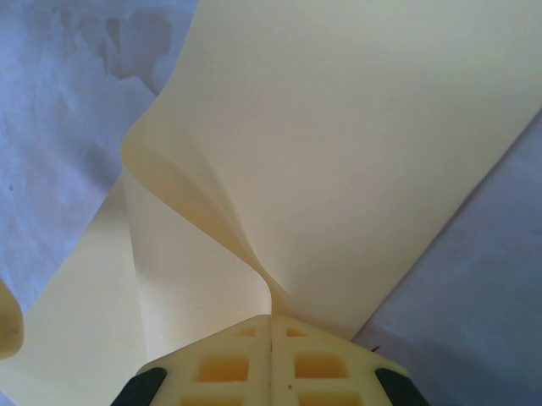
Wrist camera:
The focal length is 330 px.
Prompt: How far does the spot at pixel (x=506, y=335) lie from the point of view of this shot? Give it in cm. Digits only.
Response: 6.5

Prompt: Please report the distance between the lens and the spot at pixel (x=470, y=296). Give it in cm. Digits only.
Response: 6.7

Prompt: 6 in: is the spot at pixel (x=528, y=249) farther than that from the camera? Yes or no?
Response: No

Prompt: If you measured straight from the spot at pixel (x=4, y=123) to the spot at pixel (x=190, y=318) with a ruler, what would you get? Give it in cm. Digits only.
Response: 16.2

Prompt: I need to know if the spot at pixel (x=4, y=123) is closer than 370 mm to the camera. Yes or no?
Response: Yes

